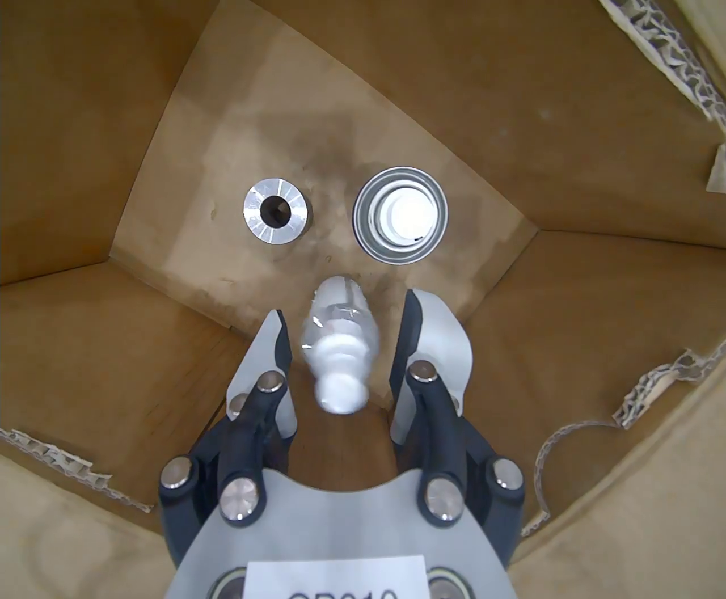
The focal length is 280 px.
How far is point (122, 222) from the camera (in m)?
0.211
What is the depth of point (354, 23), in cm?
13.2
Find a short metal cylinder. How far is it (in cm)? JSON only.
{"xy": [275, 211], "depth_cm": 18.4}
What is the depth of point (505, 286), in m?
0.226
